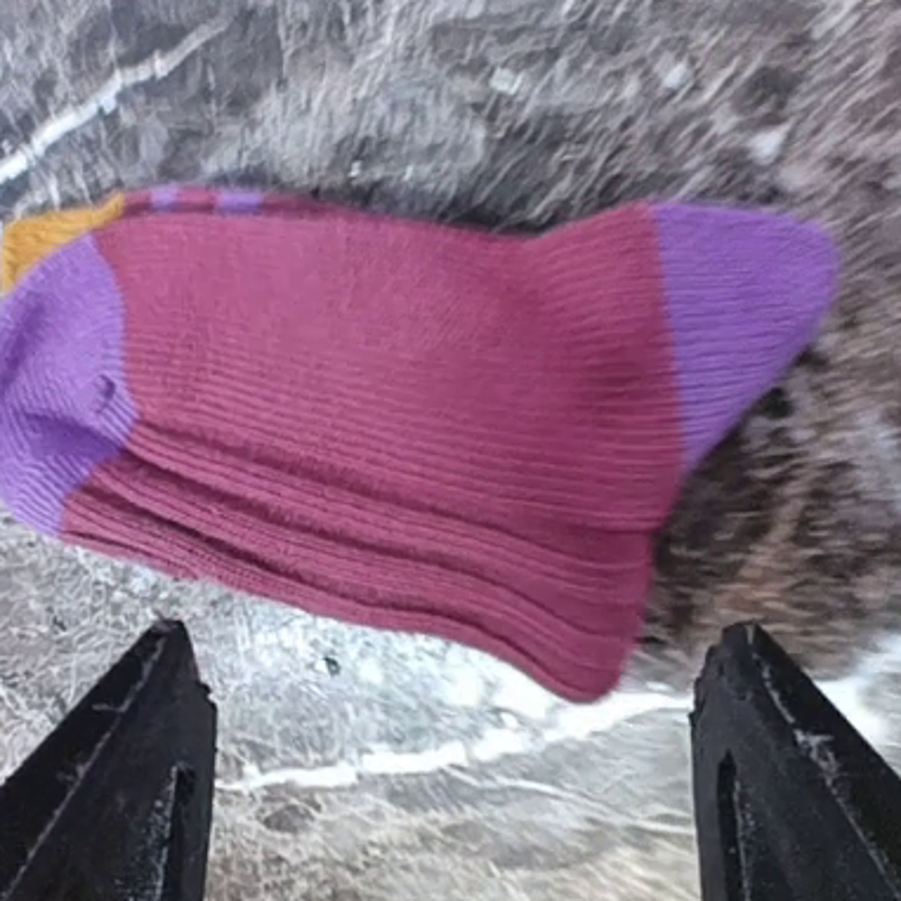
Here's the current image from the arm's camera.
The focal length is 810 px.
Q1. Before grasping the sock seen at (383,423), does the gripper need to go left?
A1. yes

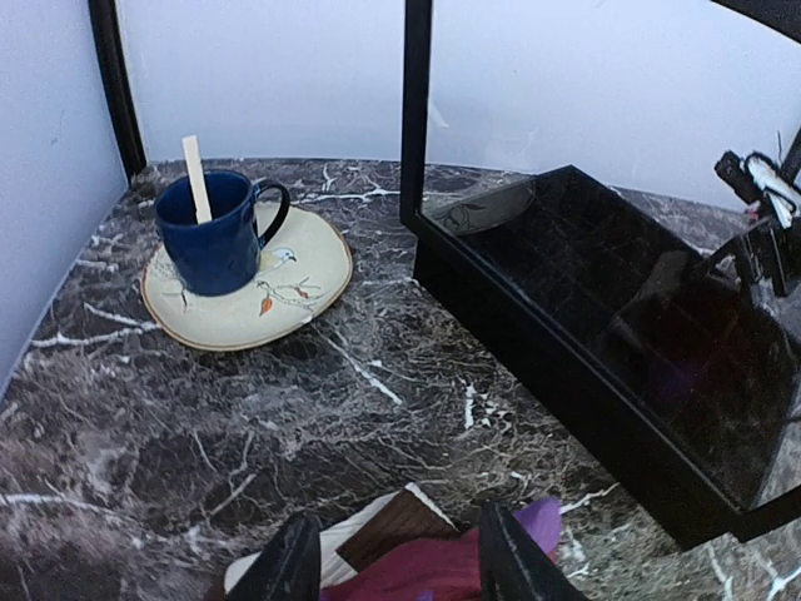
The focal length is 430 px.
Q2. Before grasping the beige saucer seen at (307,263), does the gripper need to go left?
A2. yes

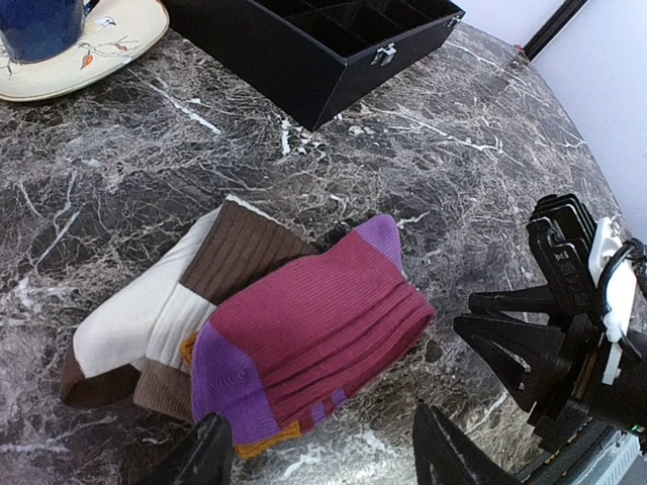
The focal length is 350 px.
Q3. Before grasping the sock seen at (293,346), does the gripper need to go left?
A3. yes

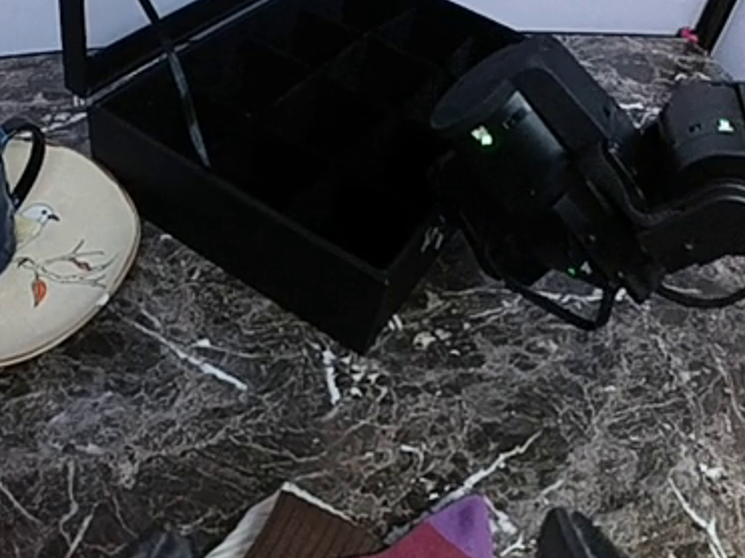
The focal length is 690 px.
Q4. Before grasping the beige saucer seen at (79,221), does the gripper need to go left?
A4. yes

